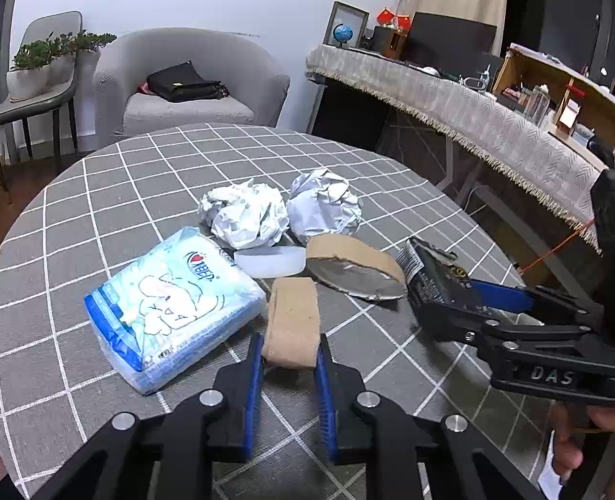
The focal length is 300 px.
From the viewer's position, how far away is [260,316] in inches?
5.95

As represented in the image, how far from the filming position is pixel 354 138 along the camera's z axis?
1.625 metres

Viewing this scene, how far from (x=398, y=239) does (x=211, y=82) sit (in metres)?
1.148

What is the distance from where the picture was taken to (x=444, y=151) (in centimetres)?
131.5

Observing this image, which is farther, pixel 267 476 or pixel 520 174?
pixel 520 174

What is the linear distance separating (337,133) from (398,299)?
1.537 m

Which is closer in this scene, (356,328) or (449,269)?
(356,328)

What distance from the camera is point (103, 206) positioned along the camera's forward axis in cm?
18.1

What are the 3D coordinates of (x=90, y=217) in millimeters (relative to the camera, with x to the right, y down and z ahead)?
(-155, -26, 169)

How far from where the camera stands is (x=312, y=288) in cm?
13.5

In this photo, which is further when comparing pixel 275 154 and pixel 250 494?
pixel 275 154

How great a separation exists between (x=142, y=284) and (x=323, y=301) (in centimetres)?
10.1

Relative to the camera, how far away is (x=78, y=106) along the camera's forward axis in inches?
41.51

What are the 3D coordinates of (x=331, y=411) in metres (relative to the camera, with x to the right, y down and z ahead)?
(0.008, 0.046, 0.075)

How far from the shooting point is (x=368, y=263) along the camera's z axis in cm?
16.6

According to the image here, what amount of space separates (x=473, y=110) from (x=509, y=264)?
0.694 m

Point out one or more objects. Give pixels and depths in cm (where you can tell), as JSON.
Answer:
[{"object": "blue-and-white tissue pack", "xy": [173, 308], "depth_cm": 11.3}, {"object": "small white tape ring", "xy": [269, 262]}, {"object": "brown cardboard tape ring", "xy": [293, 322]}]

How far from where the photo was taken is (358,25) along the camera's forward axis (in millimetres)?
1378
